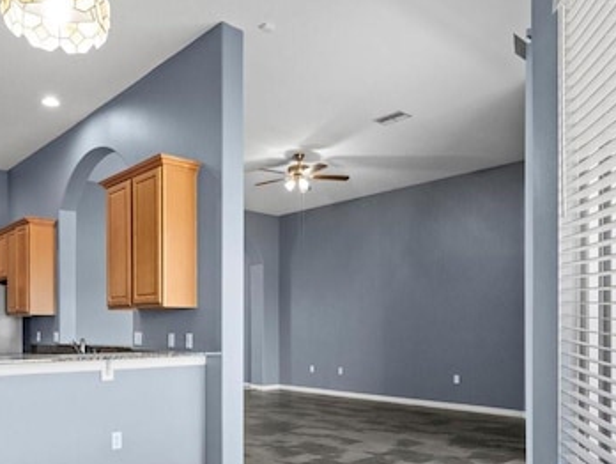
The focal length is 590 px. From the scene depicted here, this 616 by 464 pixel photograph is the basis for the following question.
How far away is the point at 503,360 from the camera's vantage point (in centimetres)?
810

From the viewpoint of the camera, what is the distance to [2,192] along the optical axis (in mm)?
7753

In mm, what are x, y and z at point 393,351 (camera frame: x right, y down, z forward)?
(1316, 1893, 9281)

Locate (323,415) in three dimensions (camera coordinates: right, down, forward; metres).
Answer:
(0.19, 2.46, 7.73)

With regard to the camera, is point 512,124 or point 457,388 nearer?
point 512,124

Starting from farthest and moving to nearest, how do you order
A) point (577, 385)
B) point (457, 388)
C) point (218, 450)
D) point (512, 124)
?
point (457, 388)
point (512, 124)
point (218, 450)
point (577, 385)

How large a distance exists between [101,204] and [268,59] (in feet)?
10.4

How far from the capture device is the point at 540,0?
2564 mm

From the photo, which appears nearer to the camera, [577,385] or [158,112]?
[577,385]

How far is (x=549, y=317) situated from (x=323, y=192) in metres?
7.56

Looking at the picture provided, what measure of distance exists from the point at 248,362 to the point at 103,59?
7.51 meters

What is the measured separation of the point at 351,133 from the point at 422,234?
2777 millimetres

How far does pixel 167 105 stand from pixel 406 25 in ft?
6.31

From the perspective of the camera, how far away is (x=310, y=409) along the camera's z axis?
818 cm

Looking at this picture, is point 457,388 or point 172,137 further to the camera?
point 457,388

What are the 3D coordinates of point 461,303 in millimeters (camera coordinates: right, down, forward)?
(2142, 1056, 8653)

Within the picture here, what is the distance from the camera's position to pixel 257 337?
1099 centimetres

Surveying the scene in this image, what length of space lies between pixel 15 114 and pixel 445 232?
19.5ft

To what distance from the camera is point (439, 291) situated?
8896mm

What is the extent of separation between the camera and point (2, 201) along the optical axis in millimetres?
7738

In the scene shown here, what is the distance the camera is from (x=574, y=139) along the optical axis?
221 centimetres

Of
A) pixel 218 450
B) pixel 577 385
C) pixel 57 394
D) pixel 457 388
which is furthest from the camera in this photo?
pixel 457 388

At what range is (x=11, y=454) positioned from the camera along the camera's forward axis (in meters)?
3.17
